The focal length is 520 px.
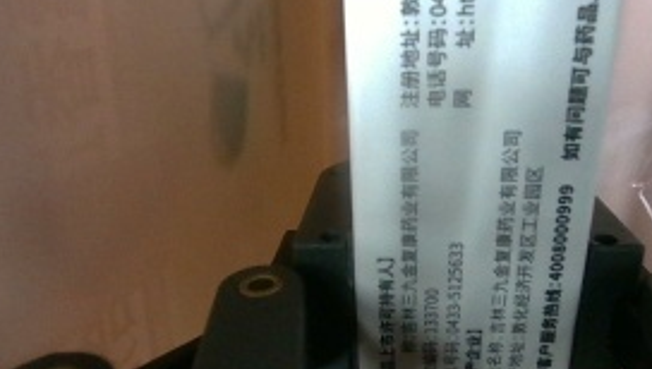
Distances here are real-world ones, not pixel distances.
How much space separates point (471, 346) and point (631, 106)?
9.9 centimetres

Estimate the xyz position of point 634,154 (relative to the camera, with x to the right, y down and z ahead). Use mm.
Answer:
(89, -9, 140)

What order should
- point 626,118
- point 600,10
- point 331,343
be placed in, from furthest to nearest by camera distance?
point 626,118, point 331,343, point 600,10

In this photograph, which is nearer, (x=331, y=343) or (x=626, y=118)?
(x=331, y=343)

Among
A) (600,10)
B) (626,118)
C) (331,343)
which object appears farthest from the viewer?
(626,118)

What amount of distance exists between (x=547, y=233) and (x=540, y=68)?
0.022 meters

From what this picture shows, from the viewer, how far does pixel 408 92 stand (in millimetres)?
62

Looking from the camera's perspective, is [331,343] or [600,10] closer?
[600,10]

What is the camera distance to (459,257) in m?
0.069

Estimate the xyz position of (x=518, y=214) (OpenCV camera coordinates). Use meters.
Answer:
(0.025, 0.004, 0.066)

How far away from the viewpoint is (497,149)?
0.063m

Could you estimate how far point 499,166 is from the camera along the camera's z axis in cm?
6.4

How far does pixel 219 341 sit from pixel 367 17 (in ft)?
0.137

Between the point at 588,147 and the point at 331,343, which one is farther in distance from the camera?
the point at 331,343

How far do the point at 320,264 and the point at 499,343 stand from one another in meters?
0.029

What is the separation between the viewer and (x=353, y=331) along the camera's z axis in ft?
0.259

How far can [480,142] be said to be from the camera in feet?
0.206

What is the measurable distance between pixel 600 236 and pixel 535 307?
1.6 cm

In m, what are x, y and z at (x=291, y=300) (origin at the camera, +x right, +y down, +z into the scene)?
(-0.004, 0.015, 0.071)

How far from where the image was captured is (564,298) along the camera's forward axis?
0.069m

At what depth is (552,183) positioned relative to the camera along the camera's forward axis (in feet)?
0.208

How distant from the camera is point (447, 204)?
0.067 meters

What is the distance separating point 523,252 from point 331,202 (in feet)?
0.121
